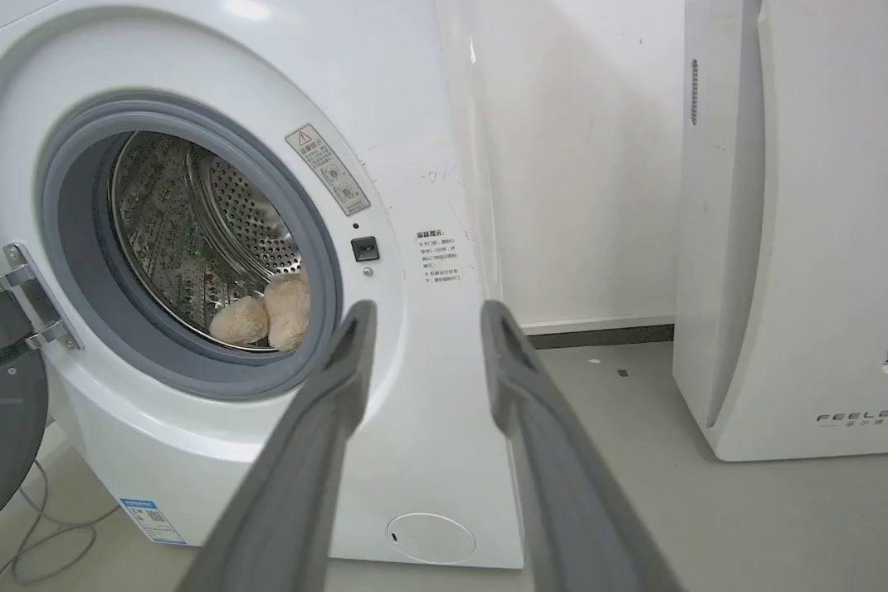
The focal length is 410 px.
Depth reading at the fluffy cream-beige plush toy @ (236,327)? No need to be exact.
0.58 m
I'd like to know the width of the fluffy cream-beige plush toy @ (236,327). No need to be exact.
0.08 m
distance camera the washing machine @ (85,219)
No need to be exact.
0.47 m
